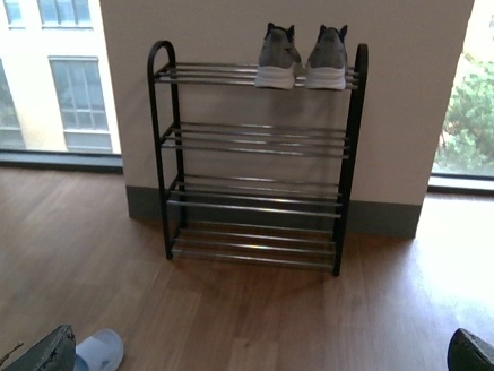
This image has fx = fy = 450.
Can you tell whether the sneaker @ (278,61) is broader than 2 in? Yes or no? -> Yes.
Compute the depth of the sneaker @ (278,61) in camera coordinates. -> ~0.961 m.
